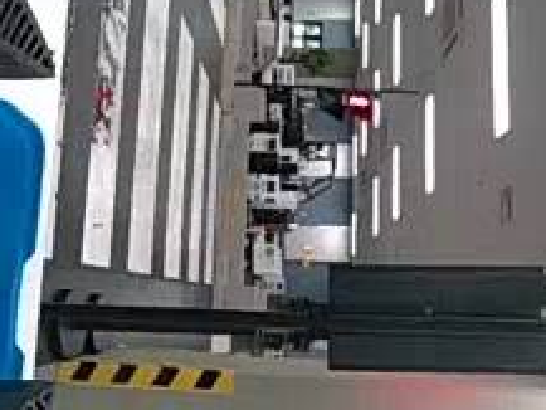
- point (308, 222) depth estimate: 8.81 m
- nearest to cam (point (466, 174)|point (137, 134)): point (137, 134)
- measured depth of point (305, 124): 8.73 m
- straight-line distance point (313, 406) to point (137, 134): 2.06 m
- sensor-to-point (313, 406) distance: 2.34 m
